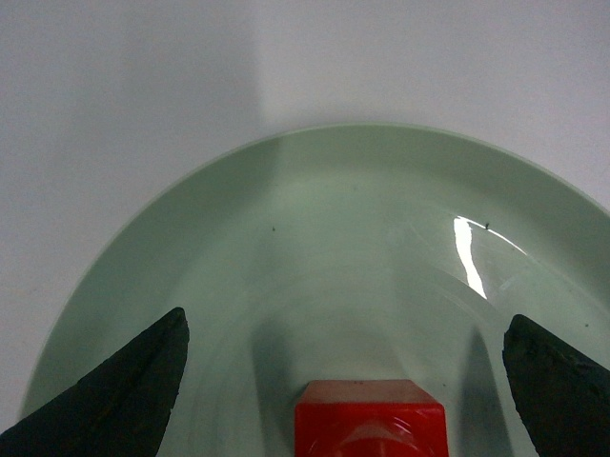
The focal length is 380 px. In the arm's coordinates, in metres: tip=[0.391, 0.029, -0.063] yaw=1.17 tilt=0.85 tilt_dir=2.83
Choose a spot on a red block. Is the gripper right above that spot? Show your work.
Red block: at (371, 419)
Going straight down, the gripper lands at: (345, 328)
Gap right in the image ≈ 0.006 m
Gap up in the image ≈ -0.021 m
Image right, in the arm's axes = (cos(yaw), sin(yaw)) = (cos(1.17), sin(1.17)) = (0.390, 0.921)
Image up, in the arm's axes = (-sin(yaw), cos(yaw)) = (-0.921, 0.390)
Move = gap right · image right + gap up · image up = 0.006 · (0.390, 0.921) + (-0.021) · (-0.921, 0.390) = (0.022, -0.003) m
Target = tip + move = (0.391, 0.029) + (0.022, -0.003) = (0.413, 0.026) m
Distance to move = √(0.022² + (-0.003)²) = 0.022 m
Lined up (within 0.02 m)? 0.022 ≥ 0.02, so no
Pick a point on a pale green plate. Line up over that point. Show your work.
Pale green plate: at (381, 210)
Going straight down, the gripper lands at: (345, 328)
Gap right in the image ≈ 0.012 m
Gap up in the image ≈ 0.039 m
Image right, in the arm's axes = (cos(yaw), sin(yaw)) = (cos(1.17), sin(1.17)) = (0.390, 0.921)
Image up, in the arm's axes = (-sin(yaw), cos(yaw)) = (-0.921, 0.390)
Move = gap right · image right + gap up · image up = 0.012 · (0.390, 0.921) + 0.039 · (-0.921, 0.390) = (-0.031, 0.026) m
Target = tip + move = (0.391, 0.029) + (-0.031, 0.026) = (0.360, 0.055) m
Distance to move = √((-0.031)² + 0.026²) = 0.040 m
Already lined up (within 0.02 m)? 0.040 ≥ 0.02, so no
